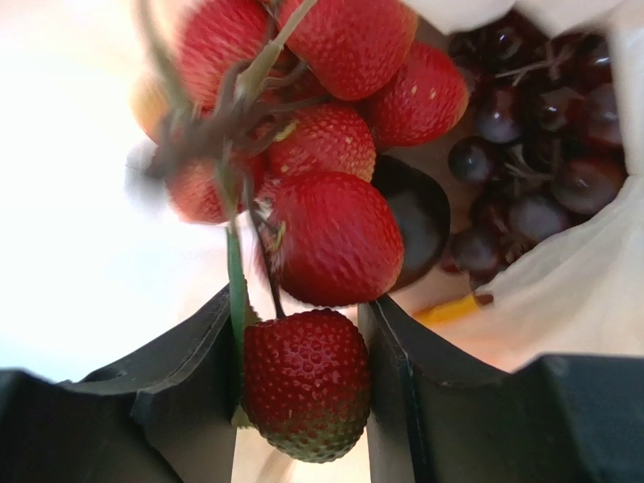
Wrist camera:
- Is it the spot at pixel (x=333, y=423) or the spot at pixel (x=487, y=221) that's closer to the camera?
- The spot at pixel (x=333, y=423).
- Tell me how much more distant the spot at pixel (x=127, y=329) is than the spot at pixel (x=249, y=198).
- 17.3 centimetres.
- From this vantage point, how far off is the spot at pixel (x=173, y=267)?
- 27.6 centimetres.
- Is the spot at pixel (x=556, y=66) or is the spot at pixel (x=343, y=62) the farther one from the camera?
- The spot at pixel (x=556, y=66).
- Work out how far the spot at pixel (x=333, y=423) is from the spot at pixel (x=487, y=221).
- 13.3 centimetres.
